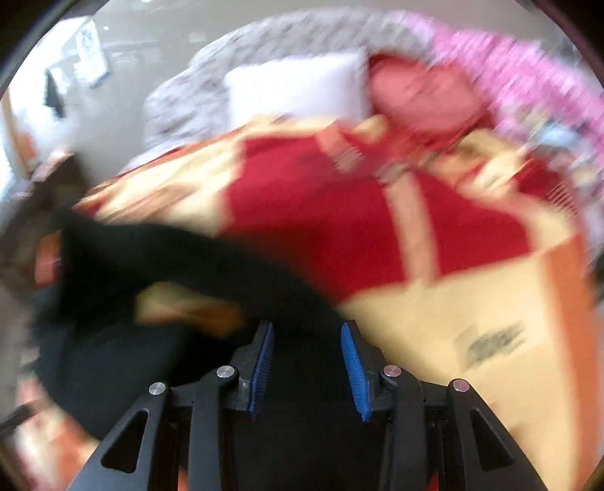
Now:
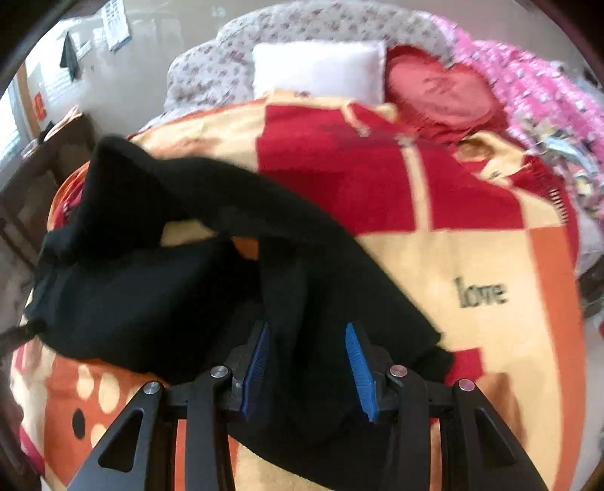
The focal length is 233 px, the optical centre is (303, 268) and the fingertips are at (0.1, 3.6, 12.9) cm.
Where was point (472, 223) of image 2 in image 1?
[475, 261]
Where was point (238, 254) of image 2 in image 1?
[214, 329]
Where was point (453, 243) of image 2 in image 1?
[455, 289]
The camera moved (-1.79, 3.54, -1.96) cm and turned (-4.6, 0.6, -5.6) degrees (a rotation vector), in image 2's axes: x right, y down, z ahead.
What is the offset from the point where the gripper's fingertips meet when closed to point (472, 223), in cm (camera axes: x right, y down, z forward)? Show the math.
In image 1: (475, 261)
Lens distortion: too large to triangulate
Depth: about 16.5 cm
Right of the camera: about 14.9 cm
Down from the camera: about -4.0 cm
Offset = (right, down, depth) - fingertips = (14.9, -4.0, 16.5) - (0.1, 3.6, 12.9) = (14.8, -7.6, 3.6) cm
Between the fingers? no
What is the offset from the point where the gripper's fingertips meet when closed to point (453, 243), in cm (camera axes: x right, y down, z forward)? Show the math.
In image 1: (455, 289)
Lens distortion: too large to triangulate
Depth: about 16.9 cm
Right of the camera: about 12.8 cm
Down from the camera: about -2.1 cm
Offset = (right, down, depth) - fingertips = (12.8, -2.1, 16.9) - (0.1, 3.6, 12.9) = (12.7, -5.7, 4.0) cm
Between the fingers? no
